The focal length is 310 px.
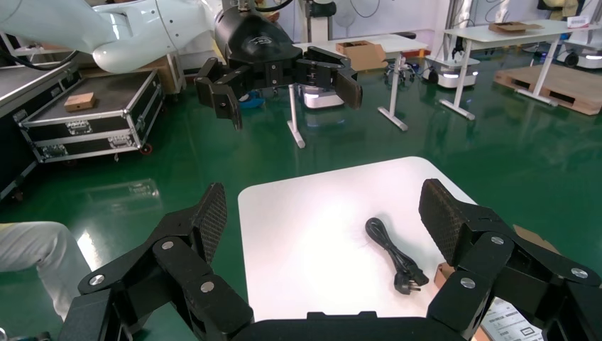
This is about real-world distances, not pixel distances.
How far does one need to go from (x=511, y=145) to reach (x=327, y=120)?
142.6 centimetres

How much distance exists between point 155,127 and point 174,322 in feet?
6.567

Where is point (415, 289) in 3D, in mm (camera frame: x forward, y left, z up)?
(537, -196, -201)

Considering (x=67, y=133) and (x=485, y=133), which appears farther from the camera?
(x=485, y=133)

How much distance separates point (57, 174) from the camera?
2.161 m

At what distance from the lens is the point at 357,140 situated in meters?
2.430

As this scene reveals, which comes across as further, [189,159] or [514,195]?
[189,159]

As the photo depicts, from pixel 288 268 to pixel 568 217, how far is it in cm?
179.6

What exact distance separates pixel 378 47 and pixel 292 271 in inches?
73.07

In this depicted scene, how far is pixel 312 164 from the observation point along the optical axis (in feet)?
7.147

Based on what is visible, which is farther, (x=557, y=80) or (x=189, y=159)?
(x=557, y=80)

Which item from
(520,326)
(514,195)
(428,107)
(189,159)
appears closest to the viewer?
(520,326)

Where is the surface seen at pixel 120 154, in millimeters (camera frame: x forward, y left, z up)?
(2389, 1419, 151)

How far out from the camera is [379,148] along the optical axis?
2.305m

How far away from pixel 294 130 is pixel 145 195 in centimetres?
117.9

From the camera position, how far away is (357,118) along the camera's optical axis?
2.751 m

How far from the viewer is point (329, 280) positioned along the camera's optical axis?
1.962 feet

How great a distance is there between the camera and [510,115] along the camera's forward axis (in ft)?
8.815

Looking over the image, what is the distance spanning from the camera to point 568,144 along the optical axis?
224.0 centimetres

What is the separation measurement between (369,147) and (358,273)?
1816mm

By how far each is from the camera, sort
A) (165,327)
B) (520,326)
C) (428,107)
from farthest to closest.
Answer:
(428,107) → (165,327) → (520,326)

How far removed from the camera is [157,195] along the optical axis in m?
1.958

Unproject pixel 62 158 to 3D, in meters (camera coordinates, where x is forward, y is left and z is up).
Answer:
(2.068, 1.625, 0.102)
